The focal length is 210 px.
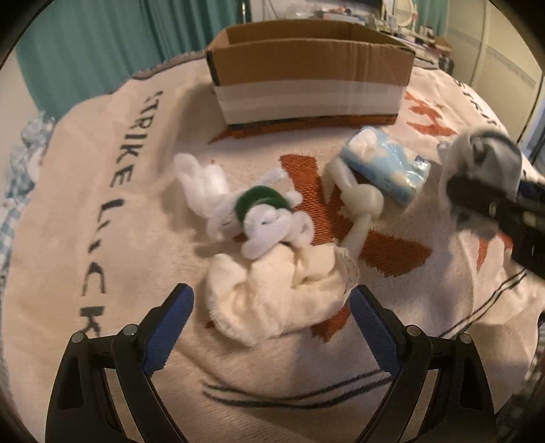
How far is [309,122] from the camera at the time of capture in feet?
0.677

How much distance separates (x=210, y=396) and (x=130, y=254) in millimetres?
137

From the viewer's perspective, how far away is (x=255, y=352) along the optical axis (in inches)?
4.52

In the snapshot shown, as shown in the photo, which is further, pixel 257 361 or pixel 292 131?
pixel 292 131

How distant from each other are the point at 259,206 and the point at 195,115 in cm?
21.5

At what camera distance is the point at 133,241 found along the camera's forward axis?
0.553ft

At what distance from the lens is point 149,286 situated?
142 millimetres

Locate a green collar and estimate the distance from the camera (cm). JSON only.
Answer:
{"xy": [263, 195], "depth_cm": 12.7}

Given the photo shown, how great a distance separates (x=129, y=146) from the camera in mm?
245

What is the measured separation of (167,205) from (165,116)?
0.579ft

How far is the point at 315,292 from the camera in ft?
0.399

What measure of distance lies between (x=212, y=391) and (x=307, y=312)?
83mm

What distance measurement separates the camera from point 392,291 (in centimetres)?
12.5

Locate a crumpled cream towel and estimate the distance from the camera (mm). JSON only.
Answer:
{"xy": [272, 300], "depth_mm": 105}

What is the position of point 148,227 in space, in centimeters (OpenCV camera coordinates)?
(-11.7, -0.1, 17.8)

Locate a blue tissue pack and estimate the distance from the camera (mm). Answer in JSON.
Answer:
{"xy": [385, 167], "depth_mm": 145}

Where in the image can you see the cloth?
(453, 159)

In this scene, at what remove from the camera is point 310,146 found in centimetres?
19.9

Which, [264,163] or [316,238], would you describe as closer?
[316,238]

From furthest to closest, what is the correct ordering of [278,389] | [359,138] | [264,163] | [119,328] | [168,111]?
[168,111]
[264,163]
[359,138]
[119,328]
[278,389]

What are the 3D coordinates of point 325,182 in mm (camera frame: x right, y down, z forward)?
(49, -41, 177)
